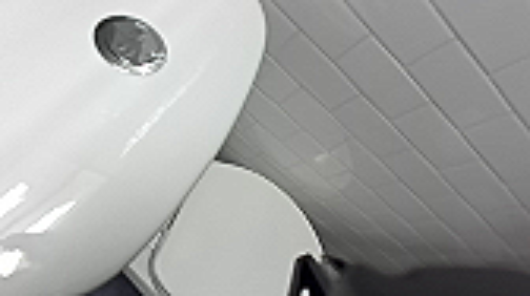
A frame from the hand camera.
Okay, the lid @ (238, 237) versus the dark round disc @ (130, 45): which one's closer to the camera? The dark round disc
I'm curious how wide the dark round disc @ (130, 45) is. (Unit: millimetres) 60 mm
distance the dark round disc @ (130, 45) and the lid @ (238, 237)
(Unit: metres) 0.498 m
